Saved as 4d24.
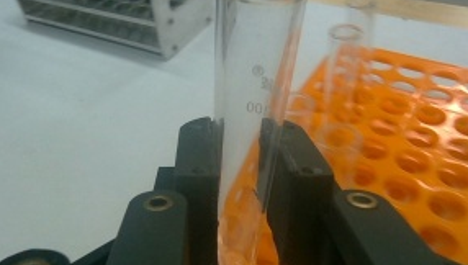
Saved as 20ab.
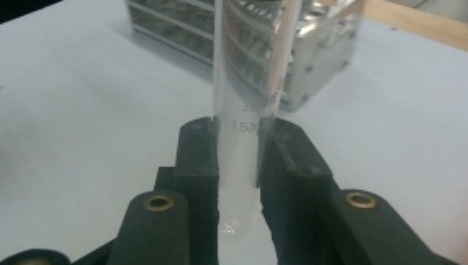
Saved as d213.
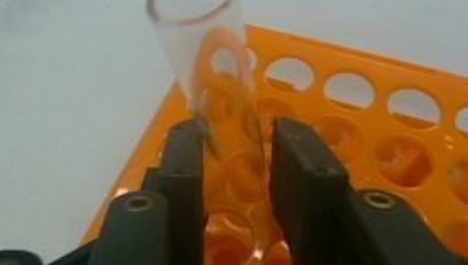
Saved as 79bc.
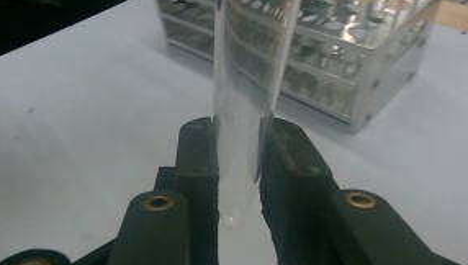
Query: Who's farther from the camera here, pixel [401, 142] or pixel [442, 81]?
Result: Pixel [442, 81].
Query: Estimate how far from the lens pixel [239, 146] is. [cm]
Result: 9 cm.
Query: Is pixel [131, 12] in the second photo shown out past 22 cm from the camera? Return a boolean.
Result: True
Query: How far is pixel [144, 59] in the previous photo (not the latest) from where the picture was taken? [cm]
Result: 21 cm.
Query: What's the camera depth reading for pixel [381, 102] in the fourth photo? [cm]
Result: 29 cm.
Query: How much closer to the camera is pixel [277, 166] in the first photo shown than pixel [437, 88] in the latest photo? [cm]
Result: 23 cm.
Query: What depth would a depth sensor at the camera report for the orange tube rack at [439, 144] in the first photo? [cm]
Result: 21 cm.
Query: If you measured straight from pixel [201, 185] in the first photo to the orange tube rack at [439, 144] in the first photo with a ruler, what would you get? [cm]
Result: 19 cm.
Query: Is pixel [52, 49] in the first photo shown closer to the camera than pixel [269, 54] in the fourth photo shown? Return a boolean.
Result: False
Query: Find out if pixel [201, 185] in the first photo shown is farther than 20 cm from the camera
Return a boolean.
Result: False
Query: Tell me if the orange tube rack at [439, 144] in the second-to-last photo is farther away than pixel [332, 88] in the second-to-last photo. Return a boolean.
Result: False
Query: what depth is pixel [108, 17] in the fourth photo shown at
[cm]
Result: 49 cm.
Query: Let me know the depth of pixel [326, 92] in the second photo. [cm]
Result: 34 cm.
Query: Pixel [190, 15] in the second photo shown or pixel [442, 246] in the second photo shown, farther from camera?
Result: Pixel [190, 15] in the second photo shown.
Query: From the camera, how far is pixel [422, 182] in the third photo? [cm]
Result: 11 cm.
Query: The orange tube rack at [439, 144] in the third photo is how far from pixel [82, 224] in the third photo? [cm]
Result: 14 cm.
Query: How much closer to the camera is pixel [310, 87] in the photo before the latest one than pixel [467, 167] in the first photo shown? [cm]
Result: 7 cm.
